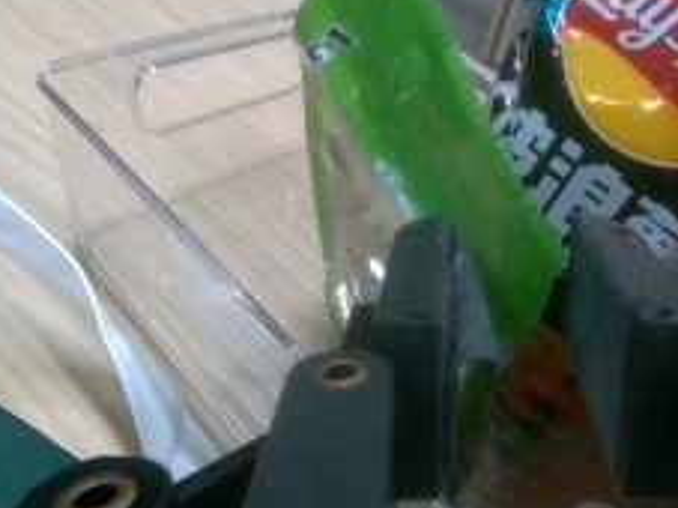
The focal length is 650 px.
Which is further into the scene, point (598,357) or point (410,132)?
Answer: point (410,132)
I want to know how far point (327,73) is from point (598,357). Report lengths in cm. Round it. Just the number.
Answer: 9
Tell me how far into the scene point (515,285) sits, measured from the camera. Report lengths in cm. Round it. Just the number.
Answer: 11
Determine whether point (138,303) or point (485,479) is closer to the camera.
Answer: point (485,479)
Which would the camera see as farther away: point (327,73) or point (150,82)?
Answer: point (150,82)
Distance of point (410,132) relative to point (485,479) in cm? Round it. Just the number.
Answer: 8
dist point (515,285) to point (150,82) in cm? Round it. Just the number.
Answer: 19
